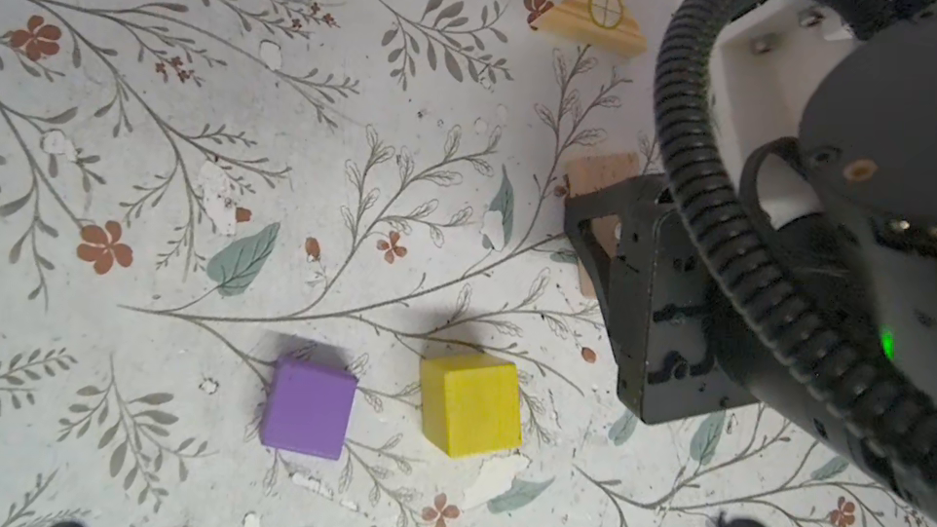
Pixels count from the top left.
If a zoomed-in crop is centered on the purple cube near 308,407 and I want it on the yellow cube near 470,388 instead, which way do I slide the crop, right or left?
right
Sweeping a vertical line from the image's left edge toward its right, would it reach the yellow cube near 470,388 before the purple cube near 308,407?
no
